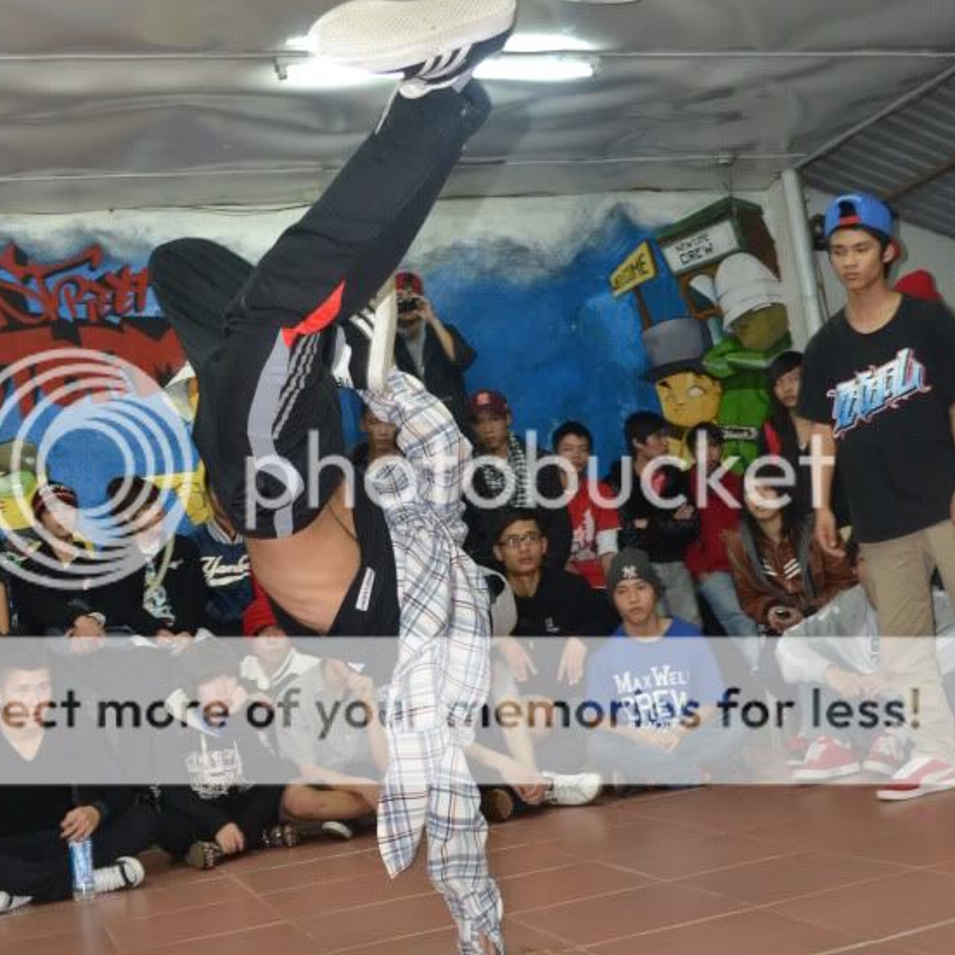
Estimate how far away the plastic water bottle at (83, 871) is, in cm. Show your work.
Opposite edges: (79, 840), (85, 898)
Actual span ~ 20.1 cm
Span in pixels = sqrt((85 - 79)**2 + (898 - 840)**2) = 58 px
Focal length ~ 1350 px
Depth = focal length * actual span / span in pixels = 1350 * 20.1 / 58 = 467.8 cm
